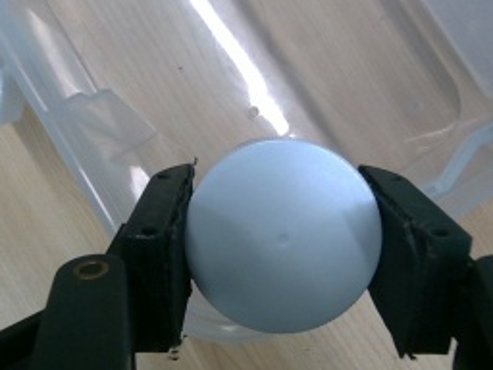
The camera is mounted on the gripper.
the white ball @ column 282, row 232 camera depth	7.9 cm
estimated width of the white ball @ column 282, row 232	3.8 cm
